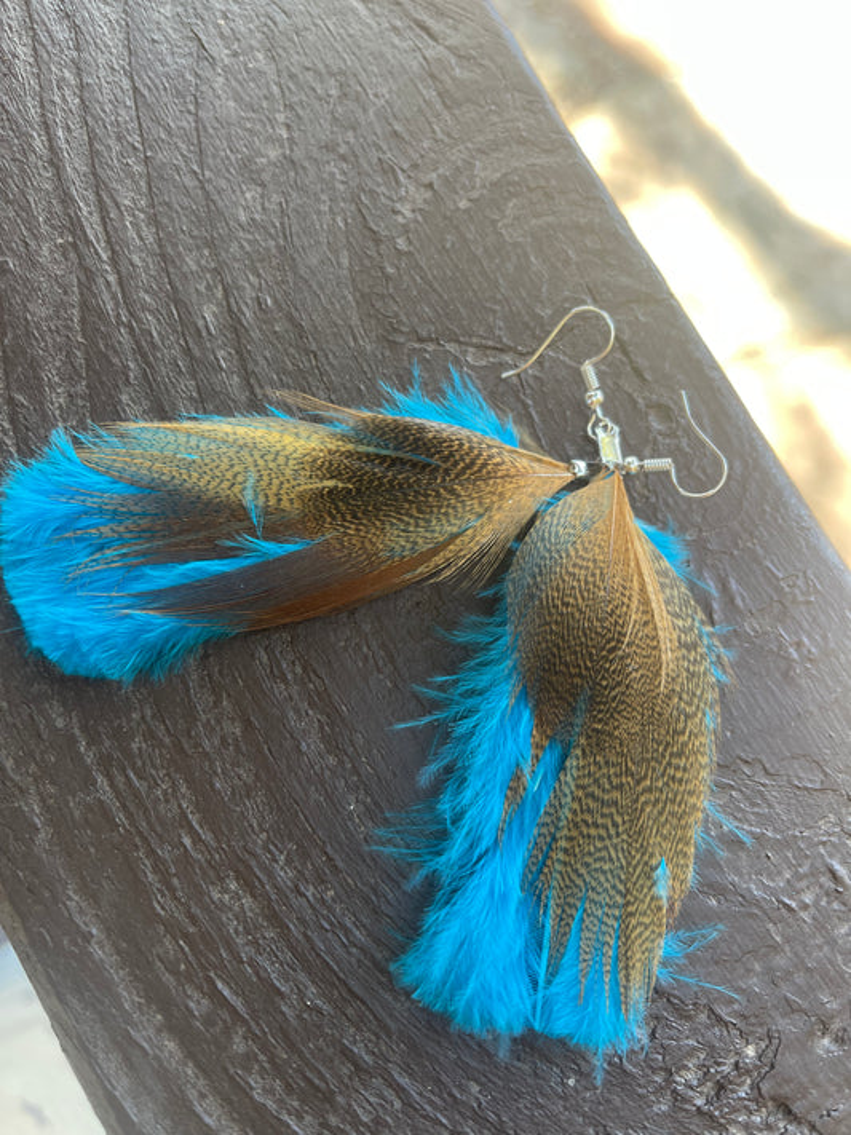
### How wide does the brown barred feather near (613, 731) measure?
0.026 m

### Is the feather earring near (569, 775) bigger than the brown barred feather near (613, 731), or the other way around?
the feather earring

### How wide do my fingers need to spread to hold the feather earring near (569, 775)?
0.037 m

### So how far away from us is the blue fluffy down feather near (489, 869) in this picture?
0.179 m

